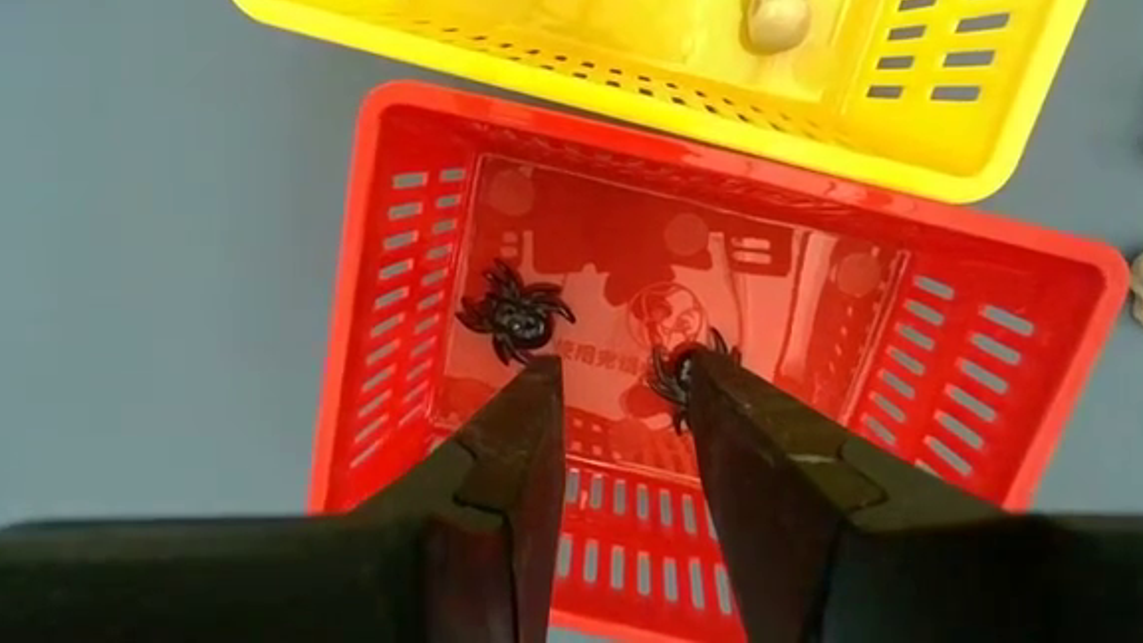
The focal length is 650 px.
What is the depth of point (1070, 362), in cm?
12.9
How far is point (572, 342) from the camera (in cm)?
19.3
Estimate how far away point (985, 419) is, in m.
0.146
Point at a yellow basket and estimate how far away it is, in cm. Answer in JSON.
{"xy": [586, 16], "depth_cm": 17.0}
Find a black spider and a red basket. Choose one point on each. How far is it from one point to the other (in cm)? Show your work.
Black spider: pixel (514, 308), depth ≈ 18.8 cm
Red basket: pixel (915, 308), depth ≈ 17.4 cm
Offset across the image ≈ 11.0 cm
Depth offset = 18.8 - 17.4 = 1.4 cm
Straight-line distance = √(offset across the image² + depth offset²) = √(11.0² + 1.4²) = 11.1 cm
